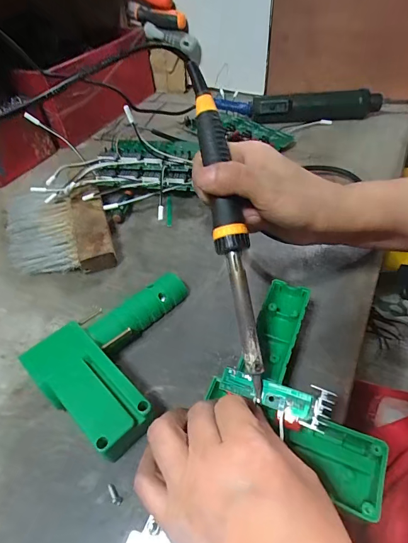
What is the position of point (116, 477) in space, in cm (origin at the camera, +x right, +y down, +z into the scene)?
(-6.1, 14.3, 24.7)

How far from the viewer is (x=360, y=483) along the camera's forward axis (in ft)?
0.746

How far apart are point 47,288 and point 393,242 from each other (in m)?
0.333

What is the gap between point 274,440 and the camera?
0.680 feet

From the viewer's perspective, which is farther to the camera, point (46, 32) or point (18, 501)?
point (46, 32)

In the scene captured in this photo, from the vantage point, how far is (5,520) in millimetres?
234

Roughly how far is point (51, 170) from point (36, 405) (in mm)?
389

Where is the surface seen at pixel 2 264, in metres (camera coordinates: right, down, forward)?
(-0.228, -0.007, 0.400)

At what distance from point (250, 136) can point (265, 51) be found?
0.222 m

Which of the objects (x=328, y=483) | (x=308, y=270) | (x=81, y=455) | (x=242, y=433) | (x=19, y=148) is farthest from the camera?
(x=19, y=148)

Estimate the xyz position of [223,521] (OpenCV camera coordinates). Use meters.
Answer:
(0.009, 0.111, 0.157)

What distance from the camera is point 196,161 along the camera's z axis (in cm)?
26.3

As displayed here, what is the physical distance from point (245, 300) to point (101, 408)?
129mm

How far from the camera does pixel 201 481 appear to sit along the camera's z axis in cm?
16.6

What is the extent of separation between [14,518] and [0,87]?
1.782ft

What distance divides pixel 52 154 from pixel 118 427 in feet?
1.578

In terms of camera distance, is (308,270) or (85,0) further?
(85,0)

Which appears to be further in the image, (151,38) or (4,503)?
(151,38)

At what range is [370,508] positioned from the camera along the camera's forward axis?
8.01 inches

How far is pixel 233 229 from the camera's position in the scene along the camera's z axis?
0.795ft

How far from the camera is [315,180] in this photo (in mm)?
258

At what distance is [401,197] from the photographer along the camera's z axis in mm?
264

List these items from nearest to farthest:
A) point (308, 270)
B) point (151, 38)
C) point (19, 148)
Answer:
point (308, 270) < point (19, 148) < point (151, 38)
